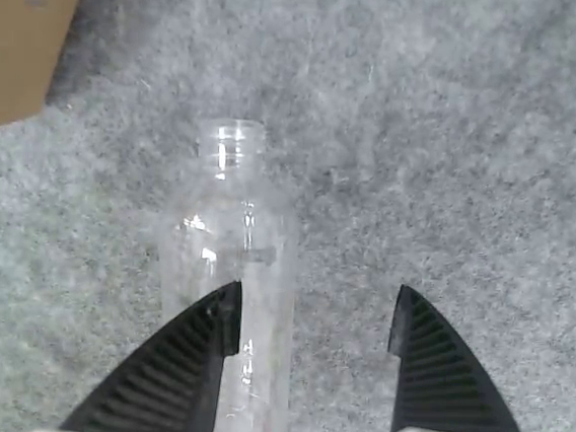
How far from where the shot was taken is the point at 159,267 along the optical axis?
16.7cm

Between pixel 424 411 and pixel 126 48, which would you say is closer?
pixel 424 411

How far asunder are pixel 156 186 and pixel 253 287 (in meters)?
0.048

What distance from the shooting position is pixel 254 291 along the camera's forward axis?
16.3cm

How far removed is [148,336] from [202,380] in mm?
87

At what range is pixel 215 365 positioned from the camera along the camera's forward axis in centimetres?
10.7

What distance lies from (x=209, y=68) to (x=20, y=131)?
0.212ft

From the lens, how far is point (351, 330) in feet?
0.588

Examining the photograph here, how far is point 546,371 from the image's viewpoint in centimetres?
19.0

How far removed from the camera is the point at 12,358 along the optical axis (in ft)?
0.581

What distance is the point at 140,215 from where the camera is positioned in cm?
16.0

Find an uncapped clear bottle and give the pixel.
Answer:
(231, 236)

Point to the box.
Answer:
(5,53)

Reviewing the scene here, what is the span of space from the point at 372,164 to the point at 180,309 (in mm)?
89

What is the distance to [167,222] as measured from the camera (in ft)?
0.528

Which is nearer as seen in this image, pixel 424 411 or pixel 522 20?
pixel 424 411

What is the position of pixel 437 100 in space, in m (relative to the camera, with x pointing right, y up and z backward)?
(0.050, 0.038, -0.152)

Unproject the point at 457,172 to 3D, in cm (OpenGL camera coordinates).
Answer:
(5.9, 1.5, -16.0)
